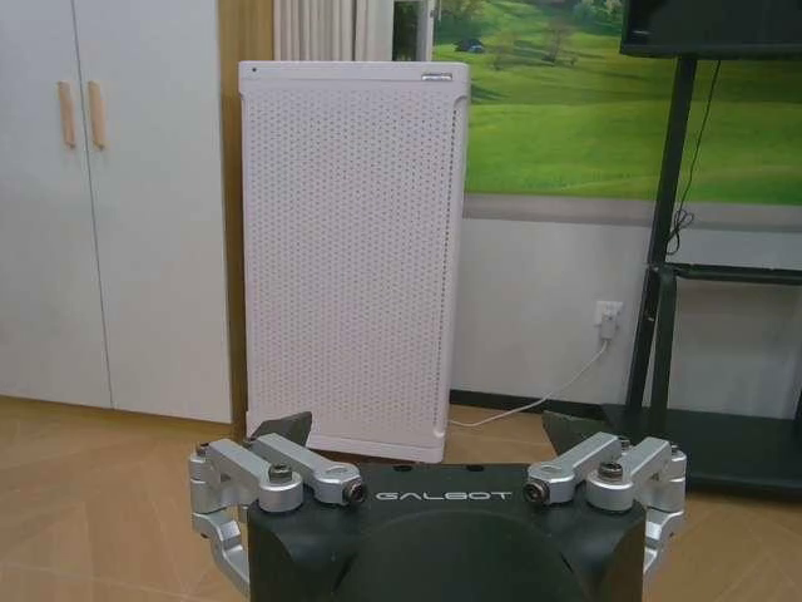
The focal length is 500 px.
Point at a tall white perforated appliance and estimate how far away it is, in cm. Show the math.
Position in the image: (355, 144)
Edges: (351, 451), (354, 62)
Span in pixels = √((354 − 351)² + (451 − 62)²) = 389 px
Physical span ≈ 98.7 cm
Depth = focal length × physical span ÷ span in pixels = 500 × 98.7 ÷ 389 = 126.9 cm
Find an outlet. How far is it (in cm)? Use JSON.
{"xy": [605, 307], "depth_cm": 165.6}
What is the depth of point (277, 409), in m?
1.371
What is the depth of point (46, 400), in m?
1.542
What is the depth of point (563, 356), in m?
1.721
